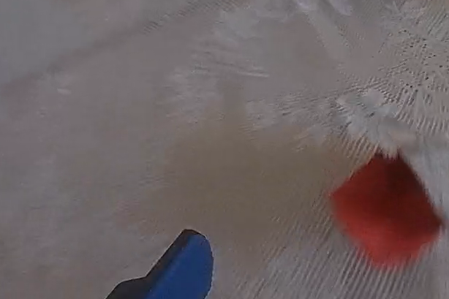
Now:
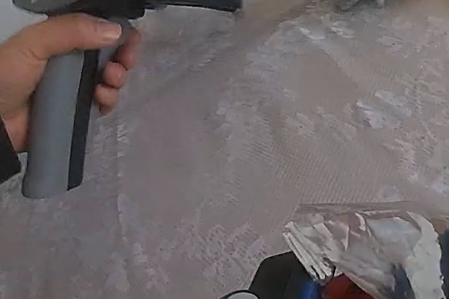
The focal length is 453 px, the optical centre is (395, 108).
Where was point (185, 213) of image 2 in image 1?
[105, 197]
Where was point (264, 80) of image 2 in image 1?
[232, 47]
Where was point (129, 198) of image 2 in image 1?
[54, 162]
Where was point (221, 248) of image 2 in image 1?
[136, 253]
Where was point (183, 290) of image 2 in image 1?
[86, 293]
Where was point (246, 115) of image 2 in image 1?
[201, 88]
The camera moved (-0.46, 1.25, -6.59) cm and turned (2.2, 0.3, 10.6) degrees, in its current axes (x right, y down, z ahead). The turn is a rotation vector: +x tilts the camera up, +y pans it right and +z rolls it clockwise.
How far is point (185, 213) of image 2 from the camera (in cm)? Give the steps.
Same point in image 1: (105, 197)
Lens distortion: too large to triangulate
Depth ≈ 25.1 cm
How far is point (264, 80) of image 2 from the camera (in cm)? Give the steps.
Same point in image 1: (232, 47)
Lens distortion: too large to triangulate
Depth ≈ 30.7 cm
